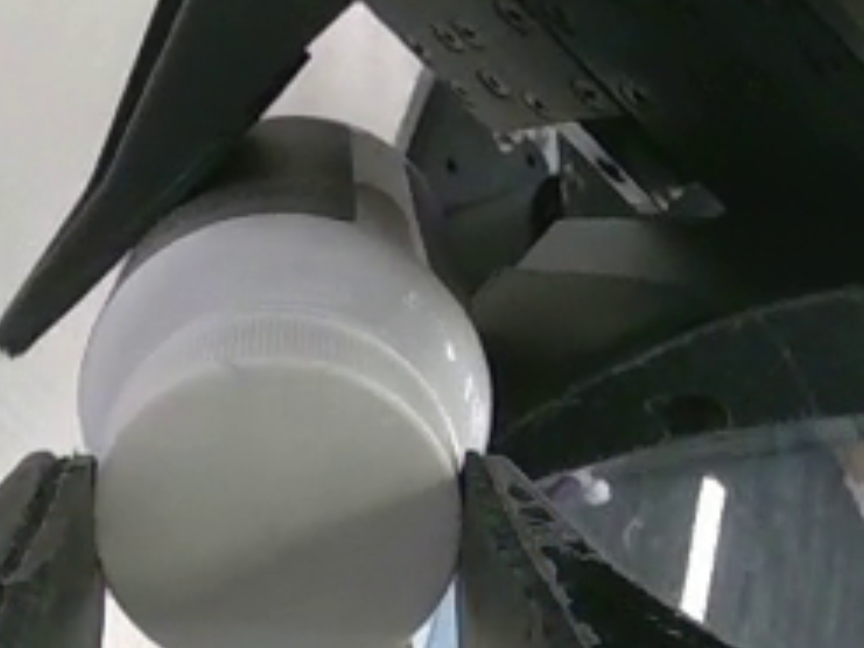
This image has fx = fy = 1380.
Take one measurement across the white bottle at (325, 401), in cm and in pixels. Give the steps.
Actual size ~ 4.5 cm
Endpoints: (82, 401), (487, 401)
Size in the image = 487 - 82 = 405 px
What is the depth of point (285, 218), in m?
0.161
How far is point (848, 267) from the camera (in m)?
0.145
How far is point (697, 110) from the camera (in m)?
0.161
